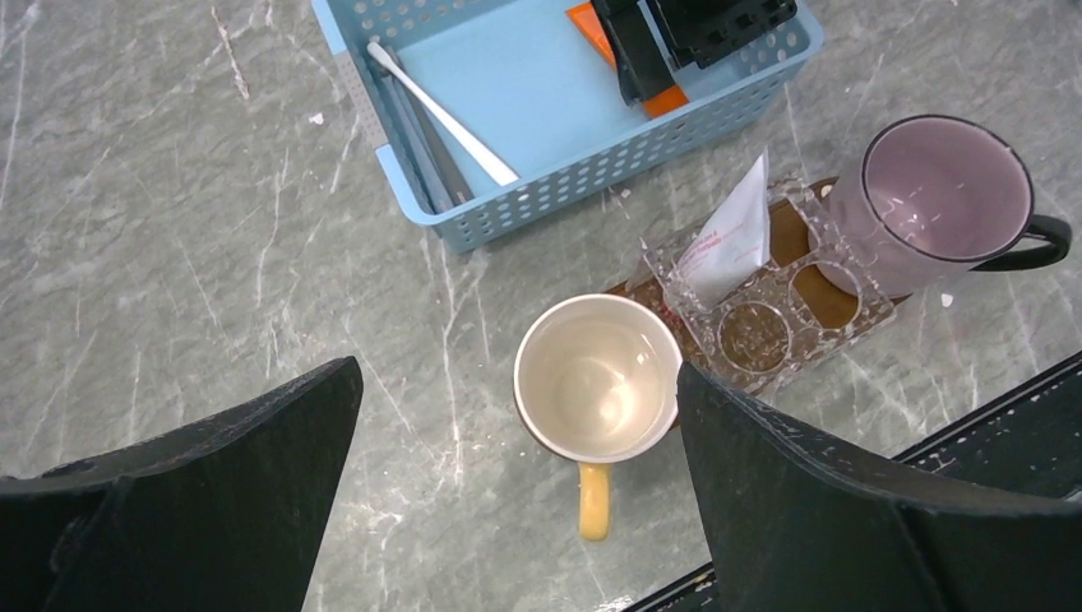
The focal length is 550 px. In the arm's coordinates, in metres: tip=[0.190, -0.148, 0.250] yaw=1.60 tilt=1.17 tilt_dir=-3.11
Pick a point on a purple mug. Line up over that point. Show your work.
Purple mug: at (929, 204)
Going straight down, the gripper lands at: (529, 415)
Error right in the picture ≈ 0.259 m
Error up in the picture ≈ 0.143 m
Picture right, in the arm's axes = (cos(yaw), sin(yaw)) = (cos(1.60), sin(1.60)) = (-0.029, 1.000)
Picture up, in the arm's axes = (-sin(yaw), cos(yaw)) = (-1.000, -0.029)
Move = error right × picture right + error up × picture up = 0.259 × (-0.029, 1.000) + 0.143 × (-1.000, -0.029) = (-0.151, 0.255) m
New position = tip + move = (0.190, -0.148) + (-0.151, 0.255) = (0.039, 0.107) m
Length of the move = √((-0.151)² + 0.255²) = 0.296 m
Already lined up (within 0.02 m)? 0.296 ≥ 0.02, so no
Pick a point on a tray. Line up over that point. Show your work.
Tray: at (502, 58)
Going straight down, the gripper lands at: (529, 415)
Error right in the picture ≈ -0.030 m
Error up in the picture ≈ 0.305 m
Picture right, in the arm's axes = (cos(yaw), sin(yaw)) = (cos(1.60), sin(1.60)) = (-0.029, 1.000)
Picture up, in the arm's axes = (-sin(yaw), cos(yaw)) = (-1.000, -0.029)
Move = error right × picture right + error up × picture up = -0.030 × (-0.029, 1.000) + 0.305 × (-1.000, -0.029) = (-0.304, -0.039) m
New position = tip + move = (0.190, -0.148) + (-0.304, -0.039) = (-0.114, -0.187) m
Length of the move = √((-0.304)² + (-0.039)²) = 0.306 m
Already lined up (within 0.02 m)? 0.306 ≥ 0.02, so no
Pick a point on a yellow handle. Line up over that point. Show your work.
Yellow handle: at (591, 471)
Going straight down, the gripper lands at: (529, 415)
Error right in the picture ≈ 0.029 m
Error up in the picture ≈ -0.025 m
Picture right, in the arm's axes = (cos(yaw), sin(yaw)) = (cos(1.60), sin(1.60)) = (-0.029, 1.000)
Picture up, in the arm's axes = (-sin(yaw), cos(yaw)) = (-1.000, -0.029)
Move = error right × picture right + error up × picture up = 0.029 × (-0.029, 1.000) + (-0.025) × (-1.000, -0.029) = (0.024, 0.030) m
New position = tip + move = (0.190, -0.148) + (0.024, 0.030) = (0.214, -0.118) m
Length of the move = √(0.024² + 0.030²) = 0.038 m
Already lined up (within 0.02 m)? 0.038 ≥ 0.02, so no
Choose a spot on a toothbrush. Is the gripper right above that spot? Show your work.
Toothbrush: at (494, 166)
Going straight down, the gripper lands at: (529, 415)
Error right in the picture ≈ -0.032 m
Error up in the picture ≈ 0.197 m
Picture right, in the arm's axes = (cos(yaw), sin(yaw)) = (cos(1.60), sin(1.60)) = (-0.029, 1.000)
Picture up, in the arm's axes = (-sin(yaw), cos(yaw)) = (-1.000, -0.029)
Move = error right × picture right + error up × picture up = -0.032 × (-0.029, 1.000) + 0.197 × (-1.000, -0.029) = (-0.196, -0.038) m
New position = tip + move = (0.190, -0.148) + (-0.196, -0.038) = (-0.006, -0.186) m
Length of the move = √((-0.196)² + (-0.038)²) = 0.200 m
Lined up (within 0.02 m)? 0.200 ≥ 0.02, so no
